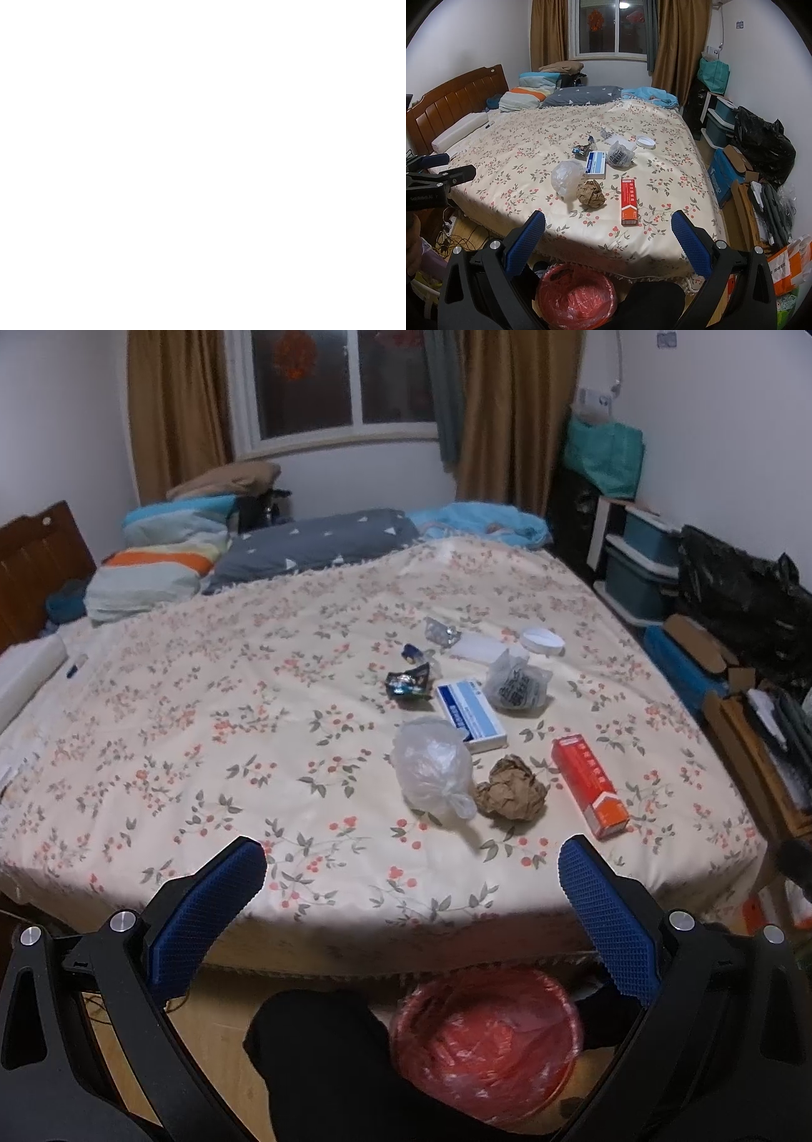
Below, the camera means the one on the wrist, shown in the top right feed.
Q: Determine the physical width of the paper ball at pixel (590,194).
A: 2.7 inches
